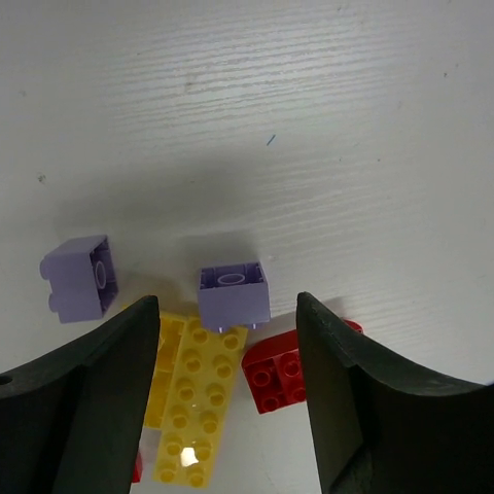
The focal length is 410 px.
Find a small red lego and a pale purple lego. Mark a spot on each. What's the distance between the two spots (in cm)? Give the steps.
Small red lego: pixel (271, 364), depth ~ 20.7 cm
Pale purple lego: pixel (78, 268), depth ~ 17.3 cm
Offset in the image plane ~ 9.8 cm
Depth offset = 20.7 - 17.3 = 3.4 cm
Total distance = sqrt(offset in the image plane**2 + depth offset**2) = sqrt(9.8**2 + 3.4**2) = 10.4 cm
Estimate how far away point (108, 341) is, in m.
0.098
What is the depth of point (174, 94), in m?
0.185
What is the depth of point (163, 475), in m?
0.217
